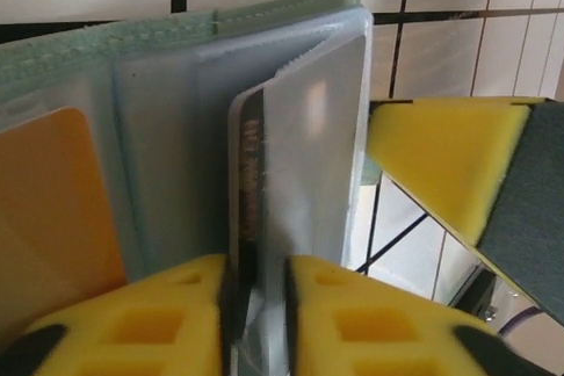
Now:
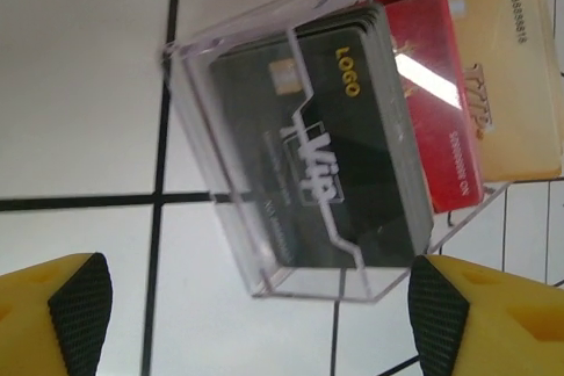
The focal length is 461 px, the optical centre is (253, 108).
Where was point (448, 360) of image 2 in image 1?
on the gripper
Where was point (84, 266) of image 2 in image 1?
on the gripper
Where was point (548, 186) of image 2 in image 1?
out of view
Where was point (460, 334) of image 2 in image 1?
on the gripper
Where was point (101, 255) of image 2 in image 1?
on the gripper
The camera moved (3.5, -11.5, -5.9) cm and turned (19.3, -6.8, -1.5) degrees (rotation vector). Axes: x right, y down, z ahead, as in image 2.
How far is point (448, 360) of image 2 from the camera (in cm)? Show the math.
Match in image 1: it moves with the camera, so can't triangulate
Depth: about 7.6 cm
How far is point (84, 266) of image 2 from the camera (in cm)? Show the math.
Match in image 1: it moves with the camera, so can't triangulate
Depth: about 8.3 cm
